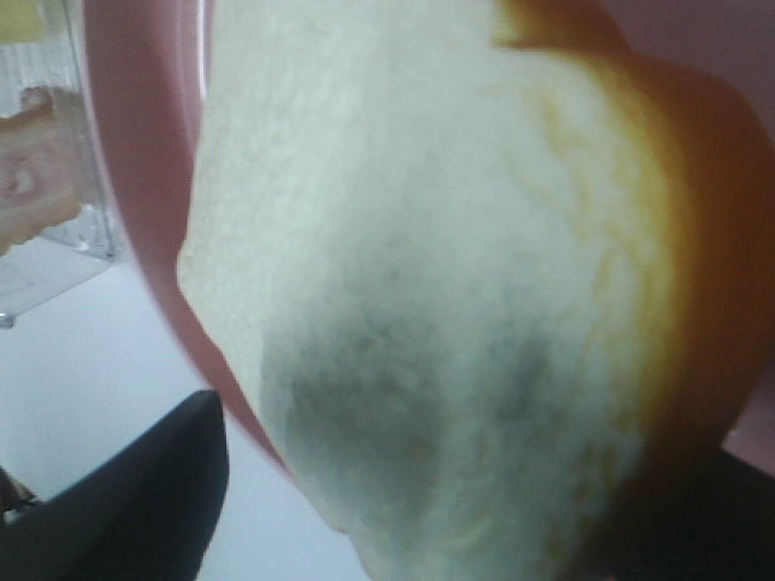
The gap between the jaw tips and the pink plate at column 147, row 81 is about 4.7 inches.
